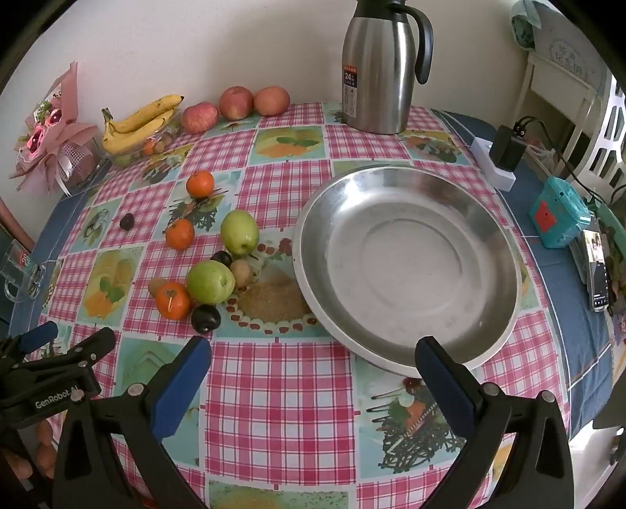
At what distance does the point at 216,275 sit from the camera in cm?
18.6

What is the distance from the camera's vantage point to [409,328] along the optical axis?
0.195 m

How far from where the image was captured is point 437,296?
0.209m

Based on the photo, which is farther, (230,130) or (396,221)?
(230,130)

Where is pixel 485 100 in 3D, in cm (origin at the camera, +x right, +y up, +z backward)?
(44.8, 43.6, -38.0)

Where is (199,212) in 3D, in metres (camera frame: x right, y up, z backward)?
(-0.148, 0.074, -0.286)

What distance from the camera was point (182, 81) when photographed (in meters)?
0.359

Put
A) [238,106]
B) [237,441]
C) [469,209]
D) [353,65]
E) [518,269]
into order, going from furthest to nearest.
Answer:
[238,106] → [353,65] → [469,209] → [518,269] → [237,441]

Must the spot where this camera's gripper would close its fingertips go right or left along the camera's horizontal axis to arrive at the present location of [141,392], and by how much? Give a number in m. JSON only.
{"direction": "left", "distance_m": 0.059}

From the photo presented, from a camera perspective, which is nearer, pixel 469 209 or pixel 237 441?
pixel 237 441

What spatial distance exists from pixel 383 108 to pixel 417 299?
1.035 feet

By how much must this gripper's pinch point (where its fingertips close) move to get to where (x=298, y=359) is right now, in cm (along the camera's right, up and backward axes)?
(-1.3, -3.9, -6.1)

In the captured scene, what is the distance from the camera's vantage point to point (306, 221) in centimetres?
22.3

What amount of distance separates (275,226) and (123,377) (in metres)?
0.243

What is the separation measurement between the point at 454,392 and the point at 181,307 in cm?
21.4

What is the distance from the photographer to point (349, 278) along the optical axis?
0.224 metres

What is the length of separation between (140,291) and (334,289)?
0.223 meters

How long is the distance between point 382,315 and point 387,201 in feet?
0.465

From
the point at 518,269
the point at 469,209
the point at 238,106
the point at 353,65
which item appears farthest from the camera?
the point at 238,106

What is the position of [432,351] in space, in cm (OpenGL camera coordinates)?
(4.9, -3.4, -8.6)

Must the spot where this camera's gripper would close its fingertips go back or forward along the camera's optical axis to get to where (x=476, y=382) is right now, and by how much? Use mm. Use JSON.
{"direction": "back", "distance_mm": 66}

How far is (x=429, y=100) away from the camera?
1.378 feet

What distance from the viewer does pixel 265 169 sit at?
32.0cm

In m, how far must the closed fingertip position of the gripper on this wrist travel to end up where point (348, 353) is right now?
0.075

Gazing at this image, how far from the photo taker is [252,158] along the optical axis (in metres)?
0.333

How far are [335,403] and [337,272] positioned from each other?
0.387 ft

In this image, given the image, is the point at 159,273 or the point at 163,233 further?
the point at 163,233
